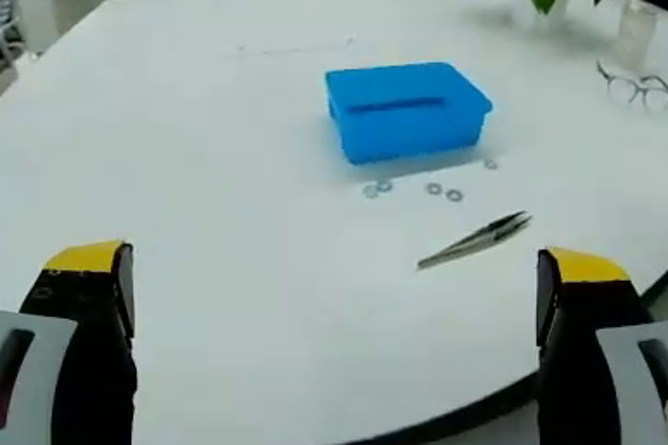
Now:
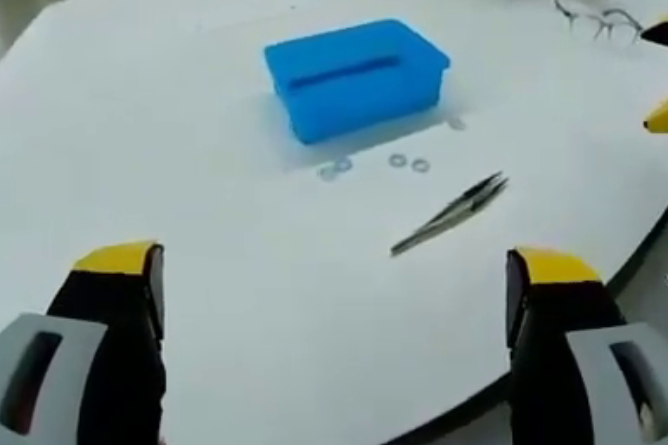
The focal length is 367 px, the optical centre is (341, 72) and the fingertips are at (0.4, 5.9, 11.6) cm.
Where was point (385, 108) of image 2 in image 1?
[428, 141]
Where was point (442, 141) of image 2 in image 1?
[476, 176]
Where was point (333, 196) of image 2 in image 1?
[370, 213]
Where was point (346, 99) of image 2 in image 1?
[396, 127]
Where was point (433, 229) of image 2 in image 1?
[457, 252]
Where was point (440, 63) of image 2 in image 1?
[483, 106]
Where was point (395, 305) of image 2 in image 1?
[414, 314]
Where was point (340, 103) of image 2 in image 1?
[388, 131]
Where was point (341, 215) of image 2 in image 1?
[377, 229]
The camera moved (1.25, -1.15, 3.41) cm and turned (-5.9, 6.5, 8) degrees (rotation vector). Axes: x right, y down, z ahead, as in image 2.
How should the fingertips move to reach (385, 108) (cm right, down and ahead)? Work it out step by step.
Same point in image 1: (428, 141)
Lens distortion: too large to triangulate
Estimated depth ~ 35.4 cm
Right of the camera = (x - centre x) * depth / focal length = (385 - 341) * 35.4 / 367 = 4.2 cm
Down from the camera = (y - centre y) * depth / focal length = (108 - 72) * 35.4 / 367 = 3.5 cm
From the fingertips = (right, down, depth) - fingertips = (4.2, 3.5, 35.4) - (0.4, 5.9, 11.6) = (3.8, -2.4, 23.8) cm
Between the fingers? no
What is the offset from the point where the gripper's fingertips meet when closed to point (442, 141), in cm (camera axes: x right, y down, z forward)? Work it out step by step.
Same point in image 1: (476, 176)
Lens distortion: too large to triangulate
Estimated depth ~ 33.4 cm
Right of the camera ~ 9.5 cm
Down from the camera ~ 6.5 cm
From the fingertips = (right, down, depth) - fingertips = (9.5, 6.5, 33.4) - (0.4, 5.9, 11.6) = (9.1, 0.6, 21.8) cm
Between the fingers? no
